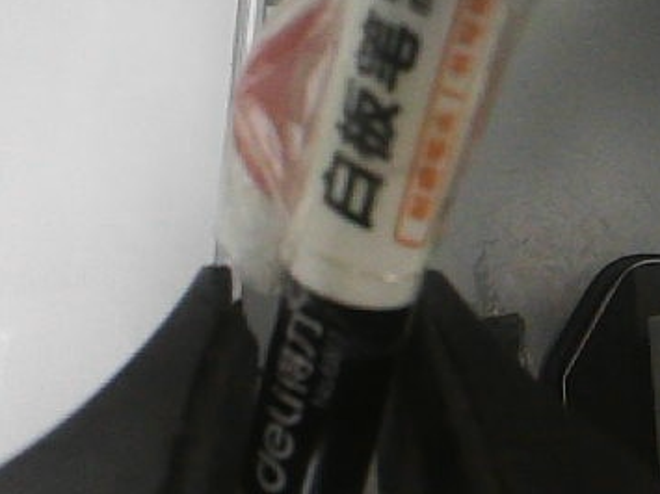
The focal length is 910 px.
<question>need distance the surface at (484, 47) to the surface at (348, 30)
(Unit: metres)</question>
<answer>Approximately 0.014 m.</answer>
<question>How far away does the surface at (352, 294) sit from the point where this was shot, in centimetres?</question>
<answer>Approximately 10.3 cm.</answer>
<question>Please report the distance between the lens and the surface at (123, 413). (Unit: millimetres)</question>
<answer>Approximately 87 mm.</answer>
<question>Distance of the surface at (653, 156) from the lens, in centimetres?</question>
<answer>Approximately 111.8 cm.</answer>
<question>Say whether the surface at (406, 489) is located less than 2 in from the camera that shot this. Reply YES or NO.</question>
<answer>NO.</answer>
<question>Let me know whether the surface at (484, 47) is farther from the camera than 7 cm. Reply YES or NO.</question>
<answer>YES.</answer>
